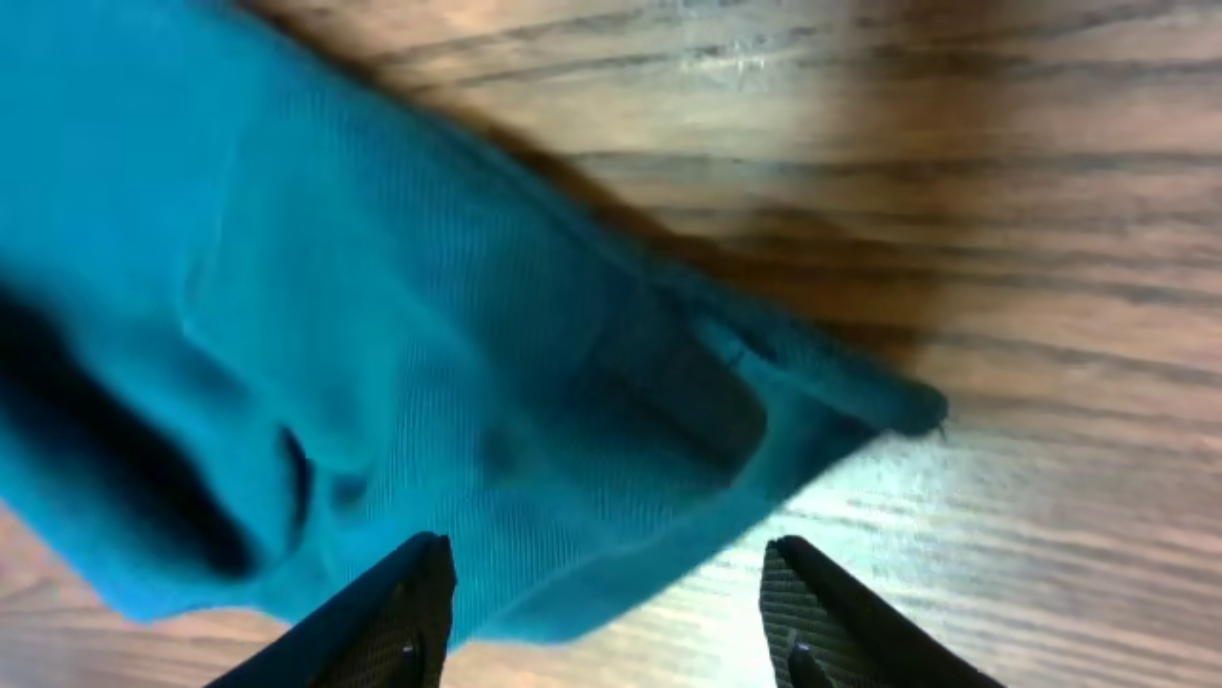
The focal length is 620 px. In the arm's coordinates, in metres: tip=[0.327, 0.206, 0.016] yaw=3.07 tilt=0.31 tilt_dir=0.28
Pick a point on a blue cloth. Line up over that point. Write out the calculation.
Blue cloth: pixel (346, 352)
Spot straight below the gripper: (623, 518)
Error right in the image ≈ -0.053 m
Error up in the image ≈ 0.020 m
Image right, in the arm's axes = (cos(yaw), sin(yaw)) = (cos(3.07), sin(3.07)) = (-0.997, 0.072)
Image up, in the arm's axes = (-sin(yaw), cos(yaw)) = (-0.072, -0.997)
Move = error right · image right + error up · image up = -0.053 · (-0.997, 0.072) + 0.020 · (-0.072, -0.997) = (0.051, -0.024) m
Target = tip + move = (0.327, 0.206) + (0.051, -0.024) = (0.378, 0.182) m
Distance to move = √(0.051² + (-0.024)²) = 0.056 m
Already lined up (within 0.02 m)? 0.056 ≥ 0.02, so no
